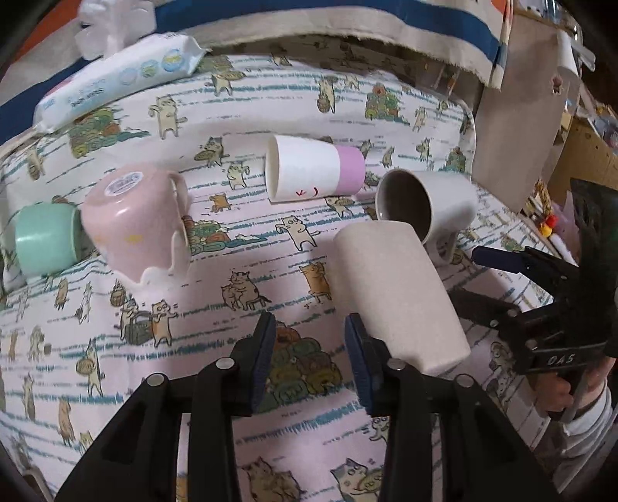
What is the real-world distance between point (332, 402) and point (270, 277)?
0.375 ft

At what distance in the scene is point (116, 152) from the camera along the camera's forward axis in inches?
7.25

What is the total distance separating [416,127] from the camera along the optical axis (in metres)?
0.35

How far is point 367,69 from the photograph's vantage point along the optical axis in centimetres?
32.8

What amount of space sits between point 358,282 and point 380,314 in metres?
0.02

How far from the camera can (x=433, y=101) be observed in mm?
321

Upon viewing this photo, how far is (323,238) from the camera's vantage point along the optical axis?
0.24 meters

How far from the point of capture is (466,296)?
12.5 cm

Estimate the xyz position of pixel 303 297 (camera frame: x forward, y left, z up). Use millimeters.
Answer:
(191, 3, -32)

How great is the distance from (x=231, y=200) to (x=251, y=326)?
0.16m

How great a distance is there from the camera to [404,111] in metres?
0.31

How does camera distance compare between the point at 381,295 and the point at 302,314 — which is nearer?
the point at 381,295

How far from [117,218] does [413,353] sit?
19.0 centimetres

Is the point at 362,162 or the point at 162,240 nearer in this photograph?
the point at 162,240

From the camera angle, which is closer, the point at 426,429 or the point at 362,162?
the point at 426,429

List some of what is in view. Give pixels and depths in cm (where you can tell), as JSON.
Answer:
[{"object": "cup", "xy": [398, 297], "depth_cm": 11.7}, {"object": "mug", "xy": [429, 209]}]

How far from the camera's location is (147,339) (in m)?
0.15

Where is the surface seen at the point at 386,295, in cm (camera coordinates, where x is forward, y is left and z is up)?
(11.8, -4.1, -1.9)
